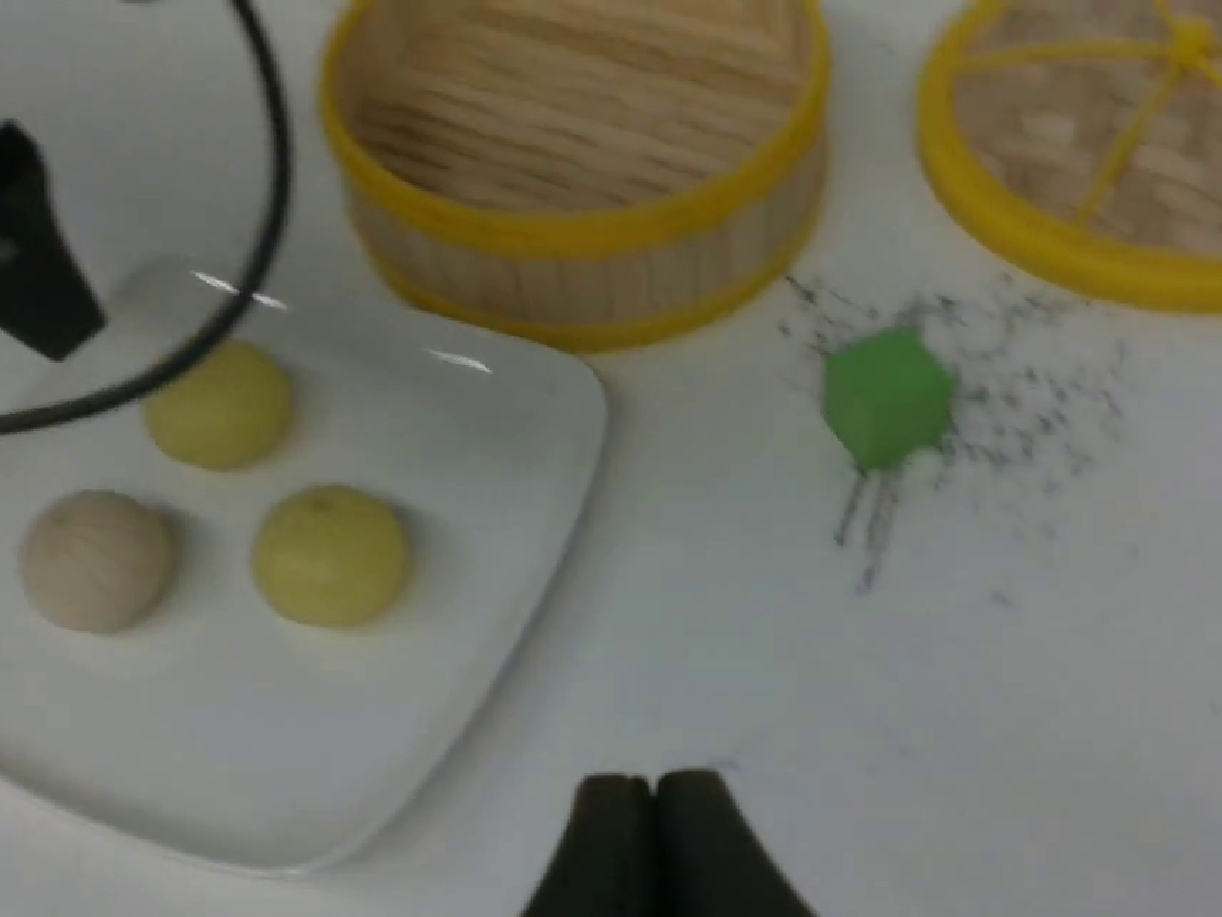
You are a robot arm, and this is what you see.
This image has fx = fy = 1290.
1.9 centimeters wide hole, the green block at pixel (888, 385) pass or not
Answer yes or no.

No.

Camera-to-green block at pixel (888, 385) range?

46.5 centimeters.

